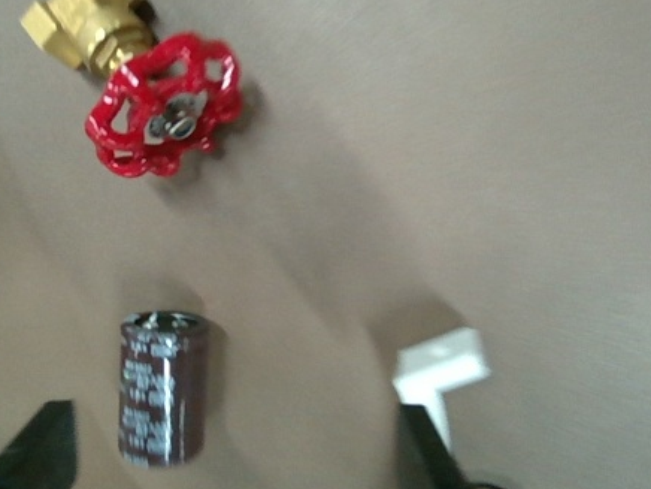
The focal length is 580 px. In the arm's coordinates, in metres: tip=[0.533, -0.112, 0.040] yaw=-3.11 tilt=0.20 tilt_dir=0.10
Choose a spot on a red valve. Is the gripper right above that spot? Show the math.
Red valve: pixel (175, 111)
Where the gripper would land: (268, 379)
Gap right in the image ~ -0.017 m
Gap up in the image ~ 0.093 m
Image right, in the arm's axes = (cos(yaw), sin(yaw)) = (cos(-3.11), sin(-3.11)) = (-1.000, -0.032)
Image up, in the arm's axes = (-sin(yaw), cos(yaw)) = (0.032, -1.000)
Move = gap right * image right + gap up * image up = -0.017 * (-1.000, -0.032) + 0.093 * (0.032, -1.000) = (0.020, -0.092) m
New position = tip + move = (0.533, -0.112) + (0.020, -0.092) = (0.553, -0.204) m
Length of the move = sqrt(0.020**2 + (-0.092)**2) = 0.094 m
Lined up (within 0.02 m)? 0.094 >= 0.02, so no
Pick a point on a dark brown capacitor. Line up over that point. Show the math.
Dark brown capacitor: pixel (163, 343)
Where the gripper would land: (268, 379)
Gap right in the image ~ -0.026 m
Gap up in the image ~ 0.022 m
Image right, in the arm's axes = (cos(yaw), sin(yaw)) = (cos(-3.11), sin(-3.11)) = (-1.000, -0.032)
Image up, in the arm's axes = (-sin(yaw), cos(yaw)) = (0.032, -1.000)
Move = gap right * image right + gap up * image up = -0.026 * (-1.000, -0.032) + 0.022 * (0.032, -1.000) = (0.027, -0.021) m
New position = tip + move = (0.533, -0.112) + (0.027, -0.021) = (0.560, -0.133) m
Length of the move = sqrt(0.027**2 + (-0.021)**2) = 0.034 m
Lined up before the move (within 0.02 m)? 0.034 >= 0.02, so no
